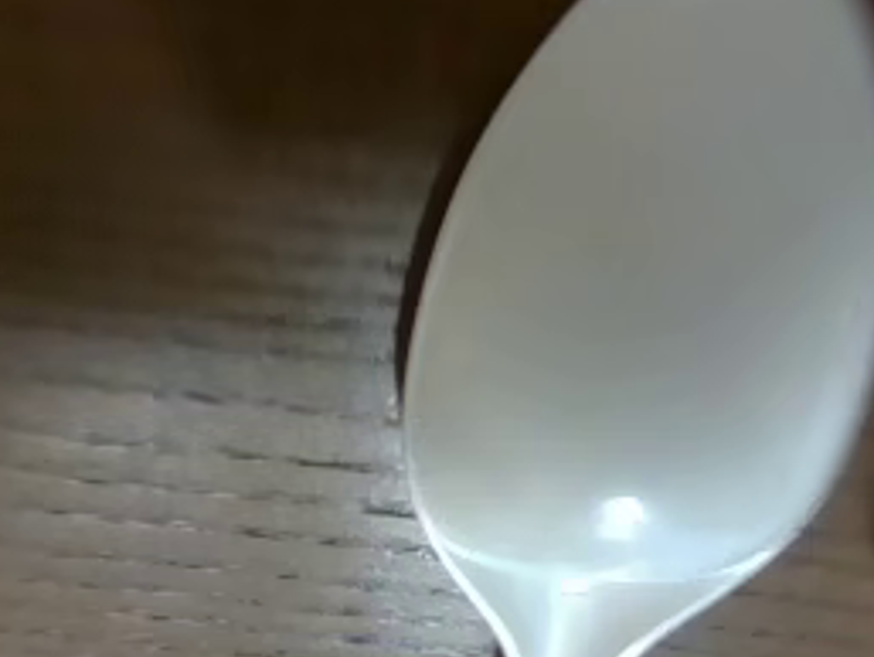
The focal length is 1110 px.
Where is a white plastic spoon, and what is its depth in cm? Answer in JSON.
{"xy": [654, 311], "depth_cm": 8.5}
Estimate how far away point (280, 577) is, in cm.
10.2
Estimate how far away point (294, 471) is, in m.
0.10
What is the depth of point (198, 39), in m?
0.08
